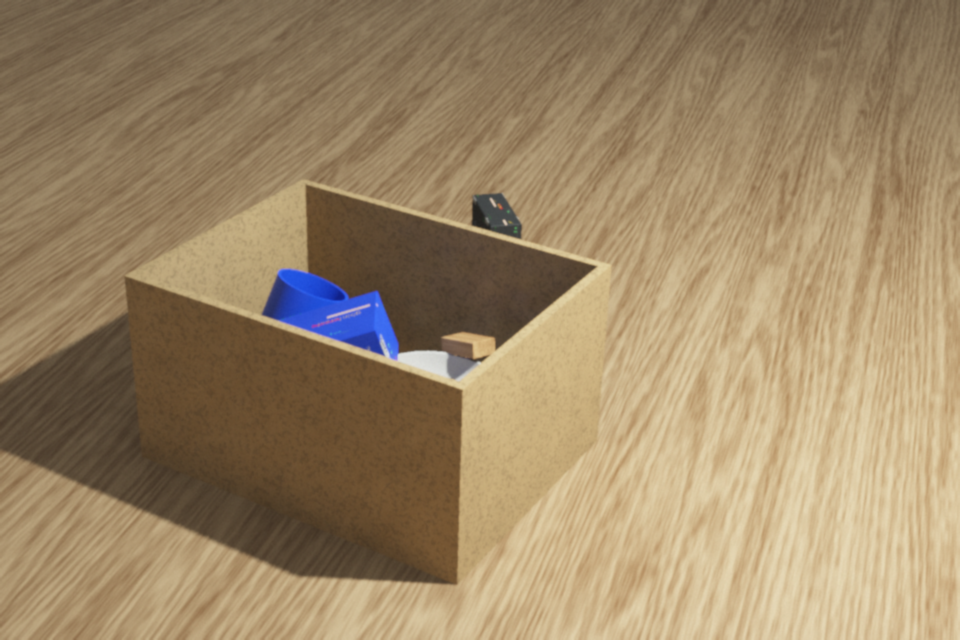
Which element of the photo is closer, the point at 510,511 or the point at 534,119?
the point at 510,511

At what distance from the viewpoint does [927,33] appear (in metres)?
3.012

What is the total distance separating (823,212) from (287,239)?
908 mm

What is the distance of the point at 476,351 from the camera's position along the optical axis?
1524 millimetres

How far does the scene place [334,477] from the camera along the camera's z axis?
1.419 metres

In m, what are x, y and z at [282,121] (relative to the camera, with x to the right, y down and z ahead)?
(-0.336, -0.337, 2.456)

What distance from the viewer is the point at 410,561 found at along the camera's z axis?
1411mm

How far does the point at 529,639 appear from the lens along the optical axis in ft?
4.347

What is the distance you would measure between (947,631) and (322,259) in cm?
80.5

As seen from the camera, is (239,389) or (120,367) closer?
(239,389)

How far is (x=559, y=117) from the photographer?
8.245 ft

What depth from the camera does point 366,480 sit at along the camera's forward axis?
1397 millimetres

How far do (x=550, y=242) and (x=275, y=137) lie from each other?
57.8cm

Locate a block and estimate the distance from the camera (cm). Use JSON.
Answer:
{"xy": [468, 345], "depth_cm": 152.4}

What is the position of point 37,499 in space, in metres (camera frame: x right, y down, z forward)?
(-0.457, 0.185, 1.491)

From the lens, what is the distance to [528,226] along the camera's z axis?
2114 mm

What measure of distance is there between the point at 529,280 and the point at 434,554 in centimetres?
33.5

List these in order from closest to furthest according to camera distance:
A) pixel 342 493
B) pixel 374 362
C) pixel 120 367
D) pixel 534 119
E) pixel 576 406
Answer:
pixel 374 362, pixel 342 493, pixel 576 406, pixel 120 367, pixel 534 119
